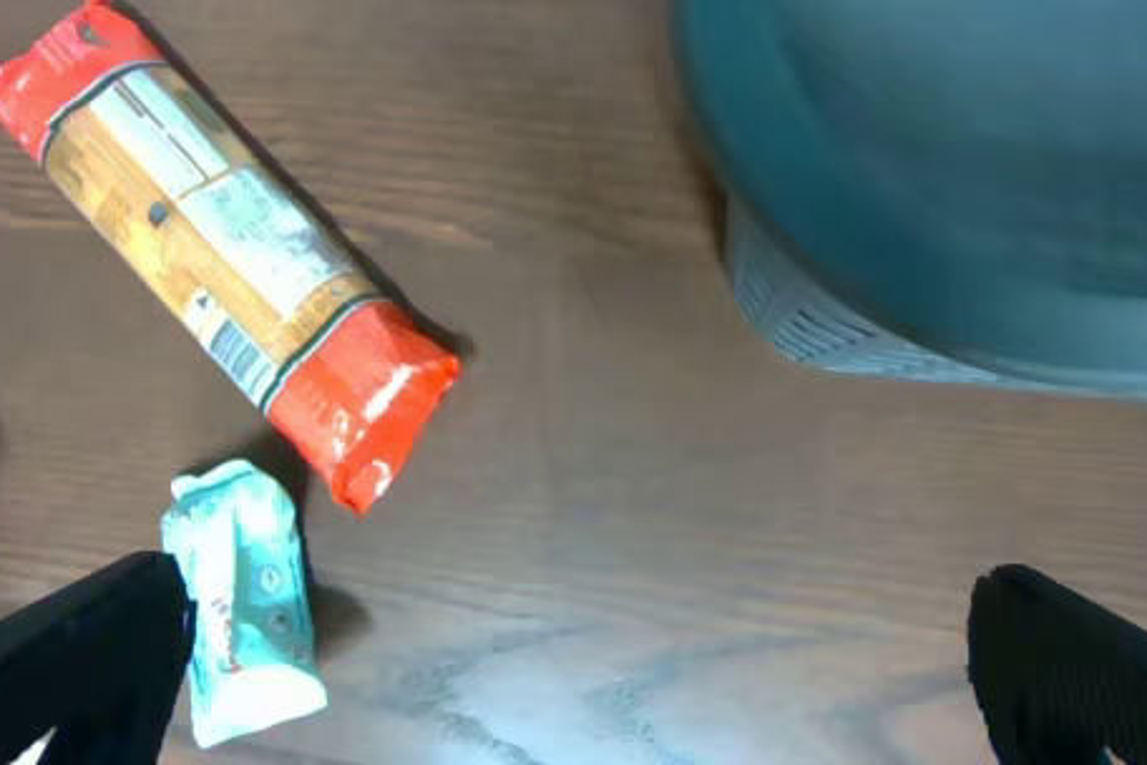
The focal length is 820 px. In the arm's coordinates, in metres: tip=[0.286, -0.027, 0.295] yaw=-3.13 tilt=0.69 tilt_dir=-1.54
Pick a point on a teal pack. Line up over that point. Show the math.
Teal pack: at (230, 534)
Where the gripper would land: (585, 531)
Error right in the image ≈ -0.154 m
Error up in the image ≈ -0.002 m
Image right, in the arm's axes = (cos(yaw), sin(yaw)) = (cos(-3.13), sin(-3.13)) = (-1.000, -0.012)
Image up, in the arm's axes = (-sin(yaw), cos(yaw)) = (0.012, -1.000)
Move = error right * image right + error up * image up = -0.154 * (-1.000, -0.012) + (-0.002) * (0.012, -1.000) = (0.154, 0.004) m
New position = tip + move = (0.286, -0.027) + (0.154, 0.004) = (0.440, -0.023) m
Length of the move = sqrt(0.154^2 + 0.004^2) = 0.154 m
Already lined up (within 0.02 m)? 0.154 >= 0.02, so no
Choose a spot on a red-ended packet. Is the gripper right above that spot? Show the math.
Red-ended packet: at (318, 348)
Where the gripper would land: (585, 531)
Error right in the image ≈ -0.122 m
Error up in the image ≈ 0.081 m
Image right, in the arm's axes = (cos(yaw), sin(yaw)) = (cos(-3.13), sin(-3.13)) = (-1.000, -0.012)
Image up, in the arm's axes = (-sin(yaw), cos(yaw)) = (0.012, -1.000)
Move = error right * image right + error up * image up = -0.122 * (-1.000, -0.012) + 0.081 * (0.012, -1.000) = (0.123, -0.080) m
New position = tip + move = (0.286, -0.027) + (0.123, -0.080) = (0.409, -0.107) m
Length of the move = sqrt(0.123^2 + (-0.080)^2) = 0.147 m
Lined up (within 0.02 m)? 0.147 >= 0.02, so no
